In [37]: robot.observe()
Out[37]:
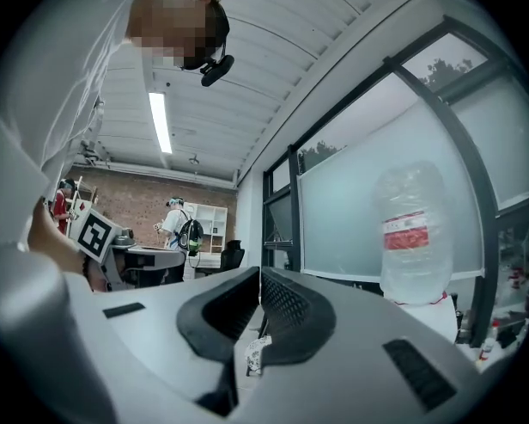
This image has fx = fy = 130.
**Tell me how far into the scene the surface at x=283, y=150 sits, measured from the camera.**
Somewhere near 2.00 meters.

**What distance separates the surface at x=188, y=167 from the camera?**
It's about 2.88 meters away.

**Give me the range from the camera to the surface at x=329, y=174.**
I'd say 1.26 meters.

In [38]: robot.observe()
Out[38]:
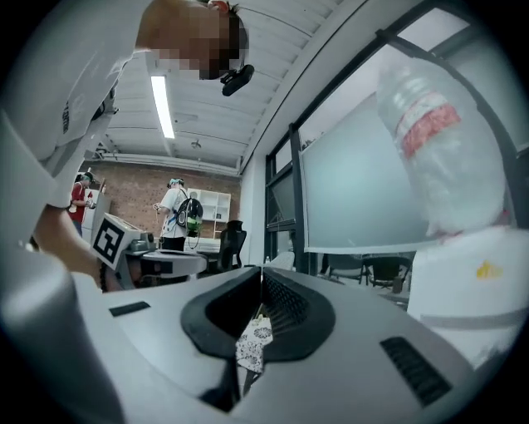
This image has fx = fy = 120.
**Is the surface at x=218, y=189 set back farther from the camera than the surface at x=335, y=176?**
yes

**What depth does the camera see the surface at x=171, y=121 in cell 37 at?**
Somewhere near 1.52 meters.

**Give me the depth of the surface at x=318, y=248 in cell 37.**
Around 1.30 meters.

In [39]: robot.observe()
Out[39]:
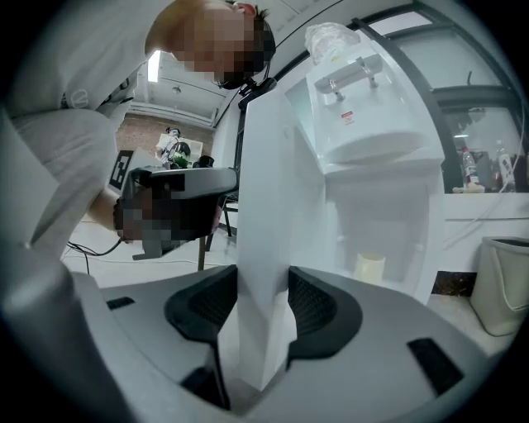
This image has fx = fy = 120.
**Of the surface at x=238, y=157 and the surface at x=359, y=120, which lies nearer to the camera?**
The surface at x=359, y=120 sits closer.

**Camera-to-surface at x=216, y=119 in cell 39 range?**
It's 2.73 meters away.

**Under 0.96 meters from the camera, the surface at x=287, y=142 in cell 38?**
no

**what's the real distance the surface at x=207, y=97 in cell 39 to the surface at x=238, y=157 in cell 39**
1.77 meters

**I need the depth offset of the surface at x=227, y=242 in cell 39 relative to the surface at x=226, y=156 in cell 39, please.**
Estimated -1.10 meters.

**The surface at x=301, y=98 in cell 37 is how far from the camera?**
It's about 1.17 meters away.

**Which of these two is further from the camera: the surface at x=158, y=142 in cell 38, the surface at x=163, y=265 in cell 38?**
It's the surface at x=158, y=142 in cell 38.

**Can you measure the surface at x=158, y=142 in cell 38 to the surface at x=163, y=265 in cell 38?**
Somewhere around 3.43 meters.

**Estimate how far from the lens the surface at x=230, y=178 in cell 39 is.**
Roughly 0.13 meters.

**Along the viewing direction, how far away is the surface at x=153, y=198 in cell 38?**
The camera is 2.36 meters from the surface at x=153, y=198 in cell 38.

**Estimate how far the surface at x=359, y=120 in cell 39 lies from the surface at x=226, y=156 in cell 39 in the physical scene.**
Estimated: 2.27 meters.

